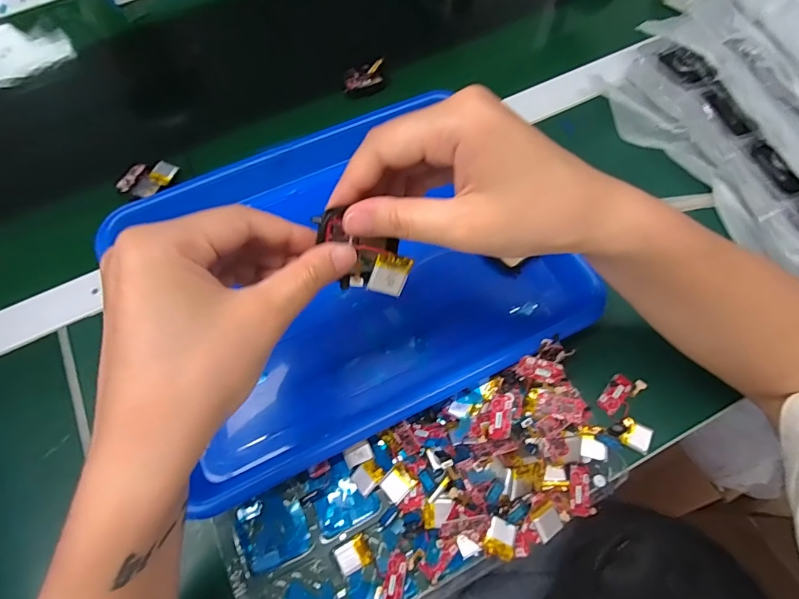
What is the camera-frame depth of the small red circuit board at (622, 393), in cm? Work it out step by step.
Opposite edges: (641, 379), (609, 418)
Physical span parallel to the image plane ~ 3.7 cm
Span in pixels = sqrt((641 - 609)**2 + (418 - 379)**2) = 50 px
Focal length ~ 430 px
Distance from the camera = focal length * physical span / span in pixels = 430 * 3.7 / 50 = 31.8 cm
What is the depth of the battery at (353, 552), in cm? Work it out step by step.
Opposite edges: (337, 564), (369, 546)
Physical span parallel to the image plane ~ 2.4 cm
Span in pixels = sqrt((369 - 337)**2 + (564 - 546)**2) = 37 px
Distance from the camera = focal length * physical span / span in pixels = 430 * 2.4 / 37 = 27.9 cm
